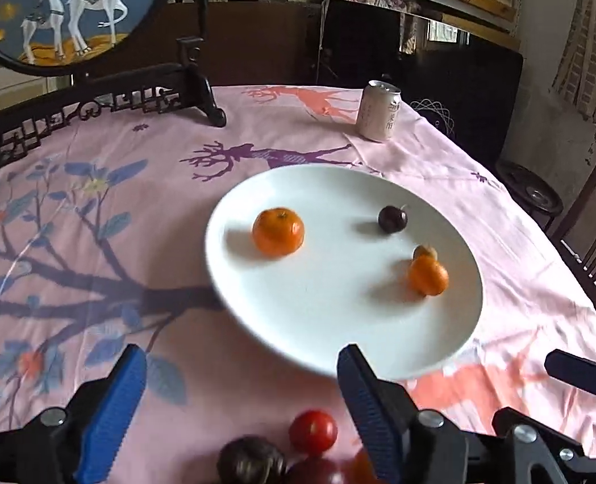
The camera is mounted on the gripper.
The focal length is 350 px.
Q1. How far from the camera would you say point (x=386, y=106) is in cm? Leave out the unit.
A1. 50.4

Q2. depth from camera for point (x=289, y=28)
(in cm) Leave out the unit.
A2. 104.5

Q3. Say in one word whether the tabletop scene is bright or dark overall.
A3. Bright

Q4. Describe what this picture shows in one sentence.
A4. A gripper with blue-padded fingers is over a table with a pink patterned cloth, where a white plate holds a few small orange and dark fruits, with more round items near the gripper and a can behind the plate.

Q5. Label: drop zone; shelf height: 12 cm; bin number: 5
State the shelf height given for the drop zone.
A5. The shelf height for the drop zone is 12 cm.

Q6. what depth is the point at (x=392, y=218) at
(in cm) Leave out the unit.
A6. 35.0

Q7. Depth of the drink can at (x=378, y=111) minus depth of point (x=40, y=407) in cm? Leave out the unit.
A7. 33.7

